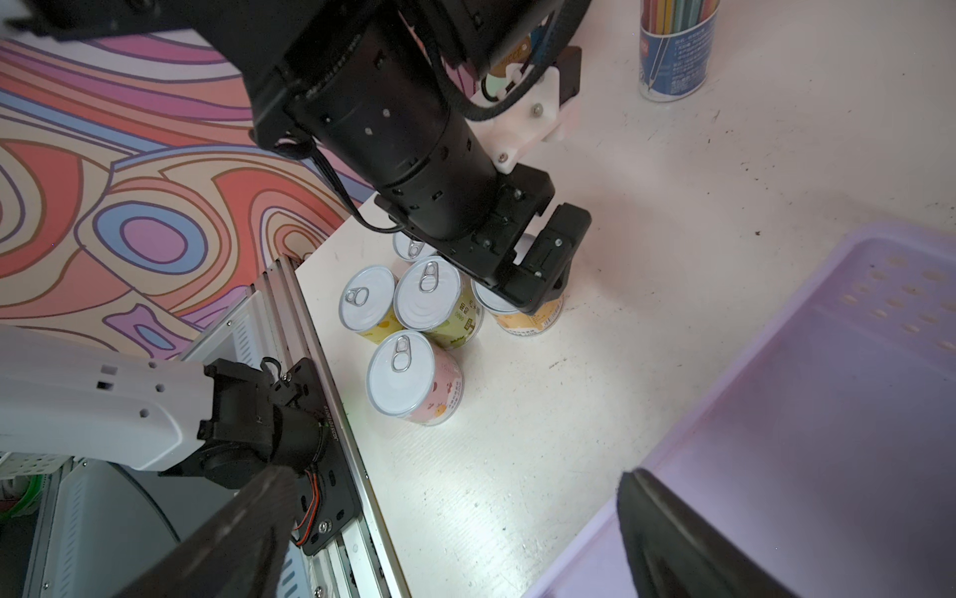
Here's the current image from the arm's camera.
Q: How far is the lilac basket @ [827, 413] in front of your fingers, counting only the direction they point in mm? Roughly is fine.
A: 109 mm.
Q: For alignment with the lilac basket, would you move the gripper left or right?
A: Right.
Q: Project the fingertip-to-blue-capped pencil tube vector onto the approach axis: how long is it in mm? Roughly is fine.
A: 336 mm.
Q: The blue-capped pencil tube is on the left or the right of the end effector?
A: Right.
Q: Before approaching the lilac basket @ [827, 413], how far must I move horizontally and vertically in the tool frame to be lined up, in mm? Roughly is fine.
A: Right: 245 mm and down: 77 mm.
